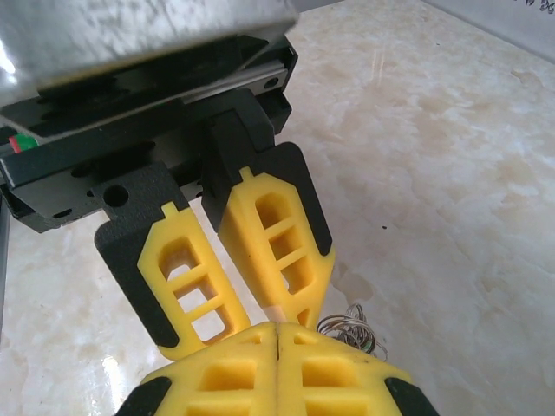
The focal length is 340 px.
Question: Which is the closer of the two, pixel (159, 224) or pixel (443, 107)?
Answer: Pixel (159, 224).

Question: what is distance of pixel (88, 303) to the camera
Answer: 0.289 m.

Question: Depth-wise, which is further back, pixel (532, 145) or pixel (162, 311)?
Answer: Pixel (532, 145).

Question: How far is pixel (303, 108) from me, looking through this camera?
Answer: 0.441 m.

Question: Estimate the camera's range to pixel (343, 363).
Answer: 0.070 m.

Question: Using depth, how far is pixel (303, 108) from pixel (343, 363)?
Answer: 0.407 m.

